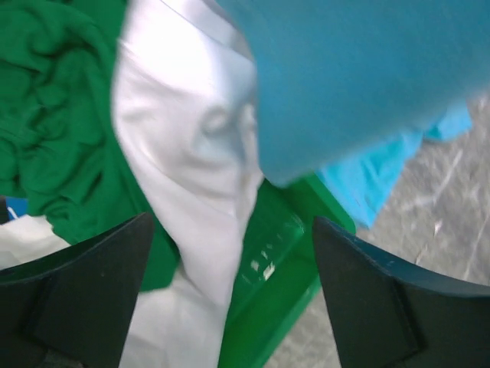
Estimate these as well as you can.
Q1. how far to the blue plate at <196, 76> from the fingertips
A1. no blue plate in view

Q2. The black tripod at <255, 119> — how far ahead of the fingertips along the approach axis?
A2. not in this picture

